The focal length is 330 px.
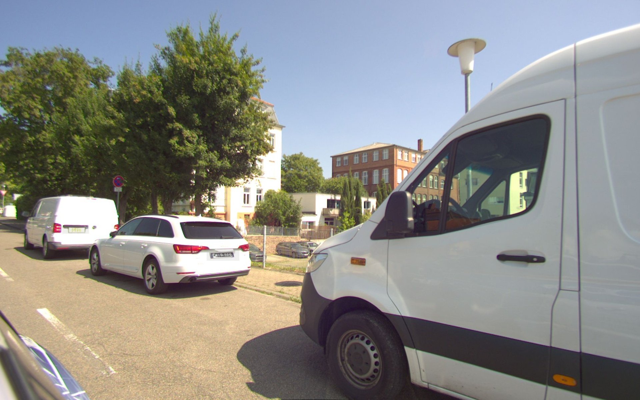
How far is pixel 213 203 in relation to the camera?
13475 mm

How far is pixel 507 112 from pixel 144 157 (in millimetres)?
14059

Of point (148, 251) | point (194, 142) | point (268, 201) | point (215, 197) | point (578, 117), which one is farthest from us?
point (268, 201)

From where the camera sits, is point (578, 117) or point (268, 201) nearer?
point (578, 117)

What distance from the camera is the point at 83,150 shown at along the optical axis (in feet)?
66.0

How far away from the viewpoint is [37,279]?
27.6 feet

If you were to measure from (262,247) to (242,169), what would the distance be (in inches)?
199

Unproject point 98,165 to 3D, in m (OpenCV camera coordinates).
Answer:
(-12.59, -1.89, 19.38)

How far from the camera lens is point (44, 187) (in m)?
25.6

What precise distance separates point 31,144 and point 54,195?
4150 mm

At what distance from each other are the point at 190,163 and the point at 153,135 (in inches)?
89.2

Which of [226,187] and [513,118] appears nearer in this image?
[513,118]

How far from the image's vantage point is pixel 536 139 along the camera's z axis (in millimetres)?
2053

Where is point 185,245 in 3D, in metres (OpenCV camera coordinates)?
(-2.29, 0.80, 5.87)

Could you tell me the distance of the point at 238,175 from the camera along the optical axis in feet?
45.4

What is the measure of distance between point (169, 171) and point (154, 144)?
114 centimetres

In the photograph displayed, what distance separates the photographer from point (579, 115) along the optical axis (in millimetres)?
1874

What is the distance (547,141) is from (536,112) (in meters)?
0.18

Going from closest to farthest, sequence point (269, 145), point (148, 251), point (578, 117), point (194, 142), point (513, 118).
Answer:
point (578, 117), point (513, 118), point (148, 251), point (194, 142), point (269, 145)

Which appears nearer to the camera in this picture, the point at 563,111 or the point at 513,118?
the point at 563,111

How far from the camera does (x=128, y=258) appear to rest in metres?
6.48

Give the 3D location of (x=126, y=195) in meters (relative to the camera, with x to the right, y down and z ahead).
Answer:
(-10.85, -0.18, 19.19)

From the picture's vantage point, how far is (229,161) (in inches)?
517
